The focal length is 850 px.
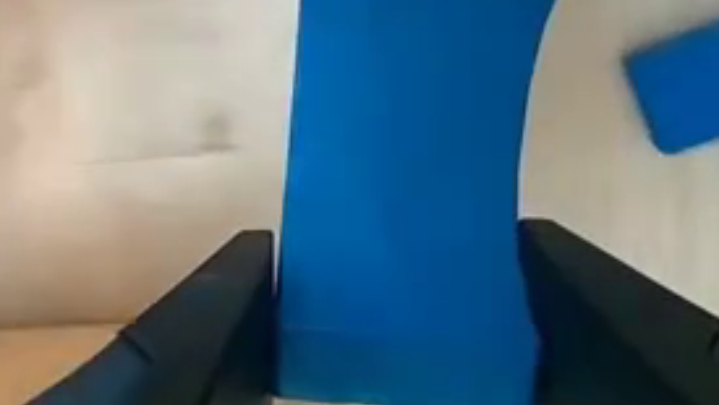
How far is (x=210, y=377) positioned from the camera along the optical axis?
6.8cm

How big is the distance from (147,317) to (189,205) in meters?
0.145

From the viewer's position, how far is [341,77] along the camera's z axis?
99mm

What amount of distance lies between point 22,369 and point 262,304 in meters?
0.123

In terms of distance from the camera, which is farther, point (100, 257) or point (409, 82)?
point (100, 257)

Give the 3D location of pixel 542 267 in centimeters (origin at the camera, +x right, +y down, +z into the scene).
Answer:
(2.0, 0.7, 9.6)

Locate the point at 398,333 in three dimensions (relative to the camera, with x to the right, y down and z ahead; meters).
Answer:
(0.004, 0.014, 0.095)

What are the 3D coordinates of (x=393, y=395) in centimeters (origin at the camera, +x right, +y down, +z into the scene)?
(0.4, 2.1, 9.5)

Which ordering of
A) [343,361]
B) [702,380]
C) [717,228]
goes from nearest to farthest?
[702,380] < [343,361] < [717,228]

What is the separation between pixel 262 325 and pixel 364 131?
27 millimetres

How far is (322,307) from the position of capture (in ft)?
0.312

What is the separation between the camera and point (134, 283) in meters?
0.231

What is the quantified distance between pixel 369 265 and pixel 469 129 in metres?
0.020

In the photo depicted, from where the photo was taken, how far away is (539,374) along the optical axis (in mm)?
96

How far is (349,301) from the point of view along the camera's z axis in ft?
0.315

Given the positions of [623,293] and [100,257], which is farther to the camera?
[100,257]

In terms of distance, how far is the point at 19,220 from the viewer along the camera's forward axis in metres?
0.229

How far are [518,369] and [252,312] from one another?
31mm

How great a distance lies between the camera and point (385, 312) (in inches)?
3.78

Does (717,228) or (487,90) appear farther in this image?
(717,228)

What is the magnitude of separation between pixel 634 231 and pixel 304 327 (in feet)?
0.463

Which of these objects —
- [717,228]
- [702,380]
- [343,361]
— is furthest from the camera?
[717,228]

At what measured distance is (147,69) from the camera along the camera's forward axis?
213 millimetres
